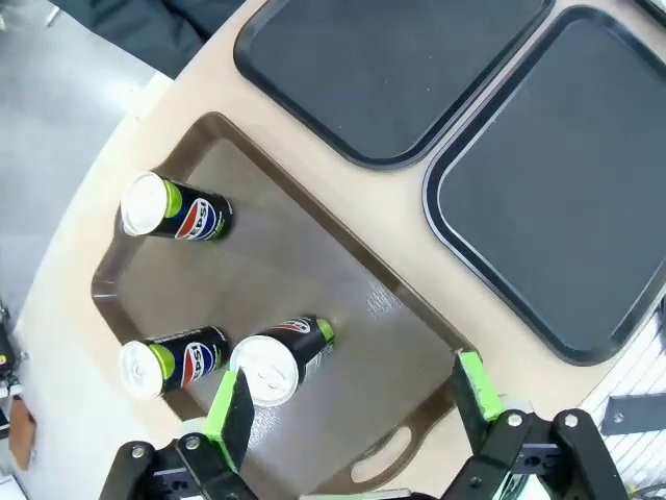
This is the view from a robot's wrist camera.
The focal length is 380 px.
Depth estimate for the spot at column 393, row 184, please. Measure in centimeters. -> 34.9 centimeters or so.
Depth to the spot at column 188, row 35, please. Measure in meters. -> Around 0.451 meters.
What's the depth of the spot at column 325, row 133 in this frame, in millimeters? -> 362 millimeters from the camera.
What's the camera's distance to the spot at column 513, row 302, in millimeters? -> About 320 millimeters.
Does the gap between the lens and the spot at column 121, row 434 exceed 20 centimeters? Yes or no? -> Yes.
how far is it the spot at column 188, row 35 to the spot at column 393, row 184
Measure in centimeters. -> Just about 37.6 centimeters.
